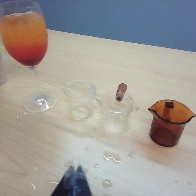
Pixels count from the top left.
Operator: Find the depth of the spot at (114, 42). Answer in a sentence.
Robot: The spot at (114, 42) is at a depth of 70.5 cm.
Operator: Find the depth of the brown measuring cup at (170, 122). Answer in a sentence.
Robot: The brown measuring cup at (170, 122) is at a depth of 28.3 cm.
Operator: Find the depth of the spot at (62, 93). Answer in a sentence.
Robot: The spot at (62, 93) is at a depth of 44.3 cm.
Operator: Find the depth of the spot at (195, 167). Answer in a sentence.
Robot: The spot at (195, 167) is at a depth of 29.1 cm.
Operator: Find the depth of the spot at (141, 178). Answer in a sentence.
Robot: The spot at (141, 178) is at a depth of 27.5 cm.
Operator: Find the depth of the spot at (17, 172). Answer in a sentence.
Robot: The spot at (17, 172) is at a depth of 27.9 cm.
